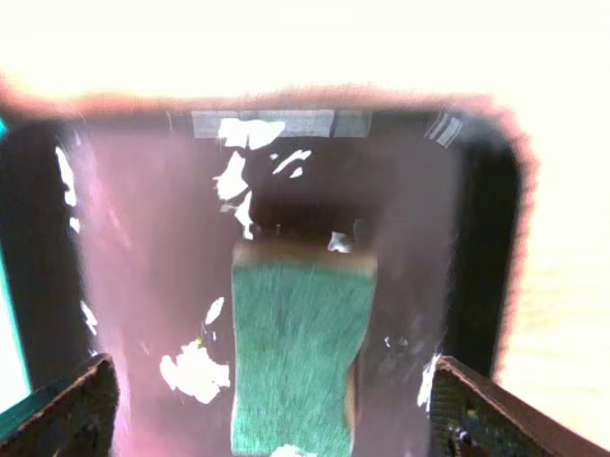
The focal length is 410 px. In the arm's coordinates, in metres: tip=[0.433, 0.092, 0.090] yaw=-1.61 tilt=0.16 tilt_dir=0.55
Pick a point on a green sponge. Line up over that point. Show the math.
Green sponge: at (303, 286)
Going straight down, the gripper lands at: (287, 269)
Gap right in the image ≈ 0.006 m
Gap up in the image ≈ -0.006 m
Image right, in the arm's axes = (cos(yaw), sin(yaw)) = (cos(-1.61), sin(-1.61)) = (-0.039, -0.999)
Image up, in the arm's axes = (-sin(yaw), cos(yaw)) = (0.999, -0.039)
Move = gap right × image right + gap up × image up = 0.006 × (-0.039, -0.999) + (-0.006) × (0.999, -0.039) = (-0.006, -0.006) m
New position = tip + move = (0.433, 0.092) + (-0.006, -0.006) = (0.427, 0.086) m
Length of the move = √((-0.006)² + (-0.006)²) = 0.008 m
Lined up to begin with (within 0.02 m)? 0.008 < 0.02, so yes
